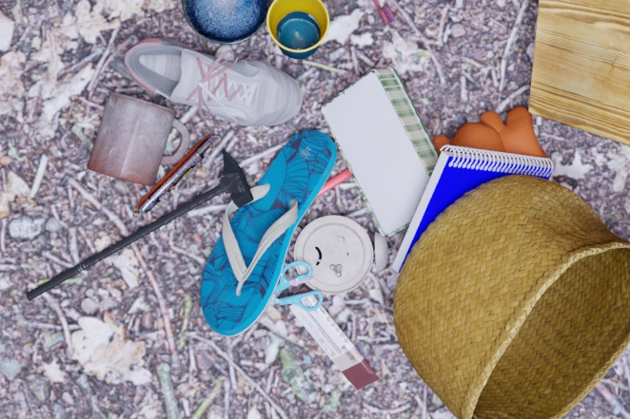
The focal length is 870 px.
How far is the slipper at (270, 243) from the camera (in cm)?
113.7
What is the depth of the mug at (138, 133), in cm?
114.2
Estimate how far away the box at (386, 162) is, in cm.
114.7
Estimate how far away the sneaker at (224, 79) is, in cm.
111.5
